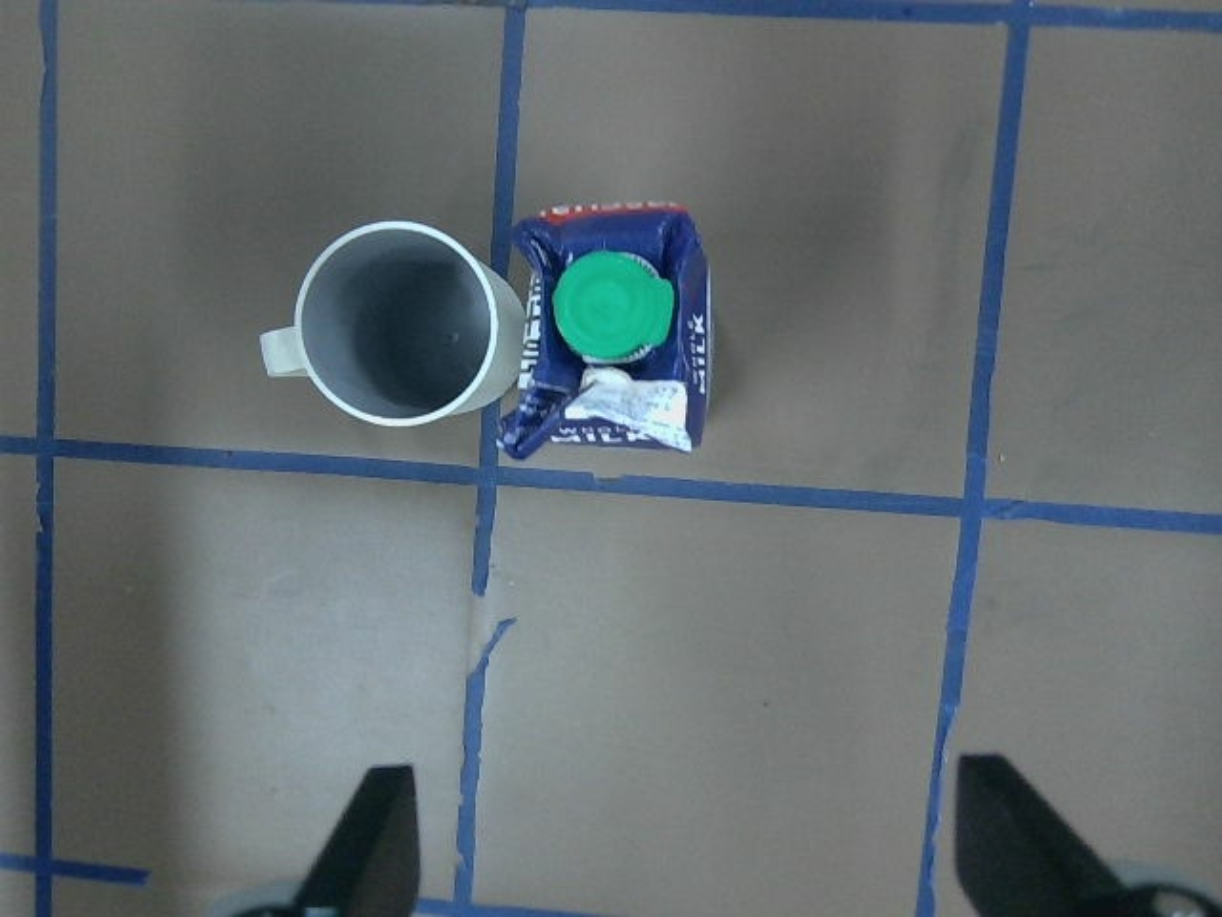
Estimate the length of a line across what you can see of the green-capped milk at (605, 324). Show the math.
True span ≈ 7.5 cm
Endpoints: (605, 205), (605, 446)
Span in the image = 446 - 205 = 241 px
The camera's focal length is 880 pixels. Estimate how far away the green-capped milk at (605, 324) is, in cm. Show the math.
Depth = focal length × true span / span in the image = 880 × 7.5 / 241 = 27.4 cm
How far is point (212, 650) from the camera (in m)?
0.475
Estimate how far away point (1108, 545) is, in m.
0.438
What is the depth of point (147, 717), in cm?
48.1
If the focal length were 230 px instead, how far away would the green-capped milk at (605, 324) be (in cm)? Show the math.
Depth = focal length × true span / span in the image = 230 × 7.5 / 241 = 7.2 cm
